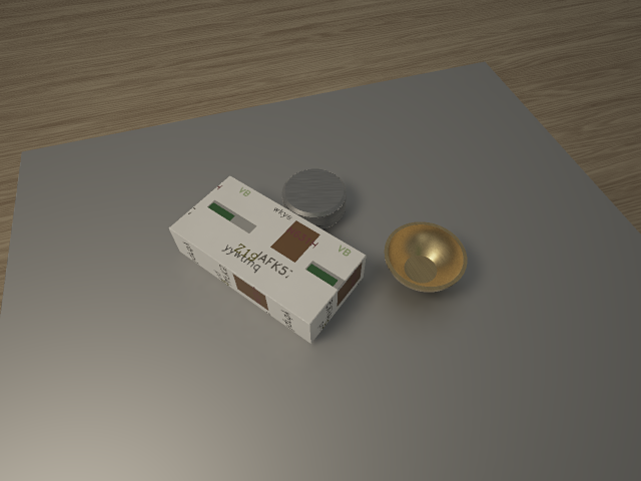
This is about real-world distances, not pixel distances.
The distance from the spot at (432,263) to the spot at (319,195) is 16.5 cm.
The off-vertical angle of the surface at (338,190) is 88 degrees.
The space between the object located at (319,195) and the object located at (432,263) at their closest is 7.6 cm.
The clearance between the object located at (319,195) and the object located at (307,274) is 1.2 cm.
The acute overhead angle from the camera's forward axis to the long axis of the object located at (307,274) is 53 degrees.
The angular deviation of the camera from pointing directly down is 36 degrees.
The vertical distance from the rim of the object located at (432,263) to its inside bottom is 3.3 cm.
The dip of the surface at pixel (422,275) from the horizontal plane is 0 degrees.
